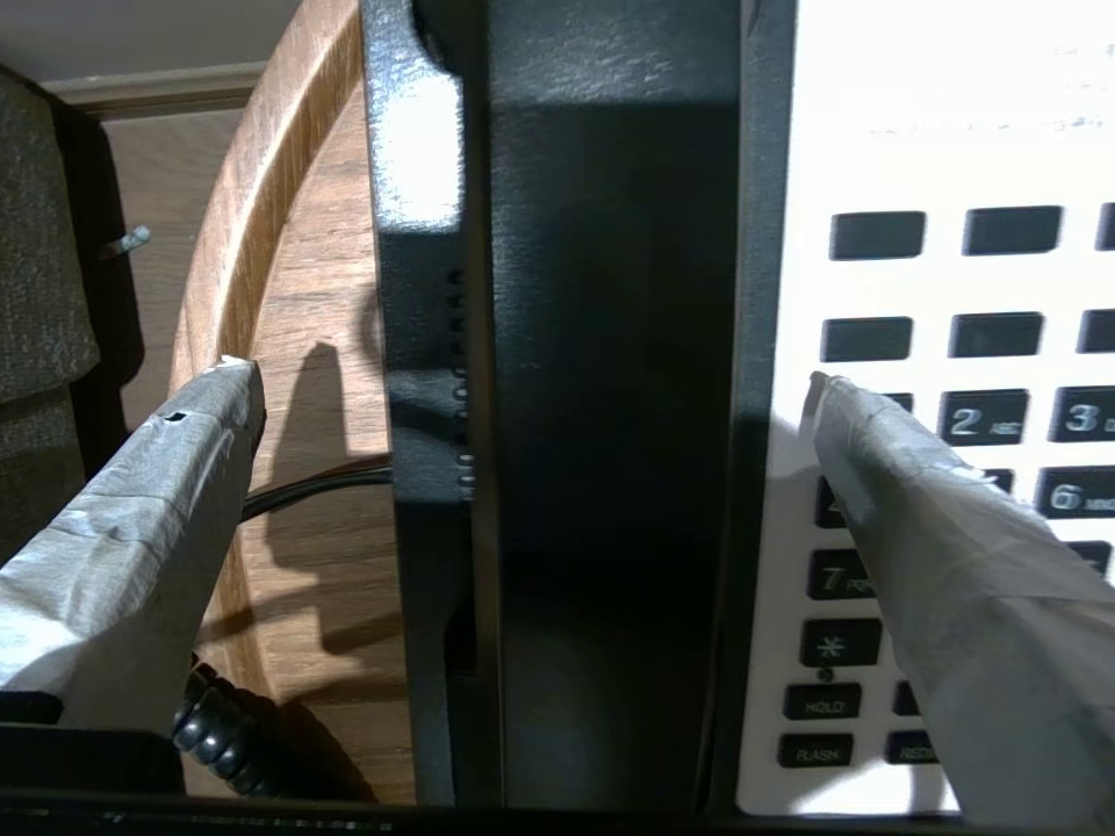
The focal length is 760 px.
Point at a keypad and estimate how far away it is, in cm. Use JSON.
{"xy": [1014, 337], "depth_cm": 13.1}
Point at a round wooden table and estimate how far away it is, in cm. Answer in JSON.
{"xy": [306, 348], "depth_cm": 18.0}
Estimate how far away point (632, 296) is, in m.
0.114
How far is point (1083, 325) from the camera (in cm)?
13.0
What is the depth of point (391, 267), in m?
0.131
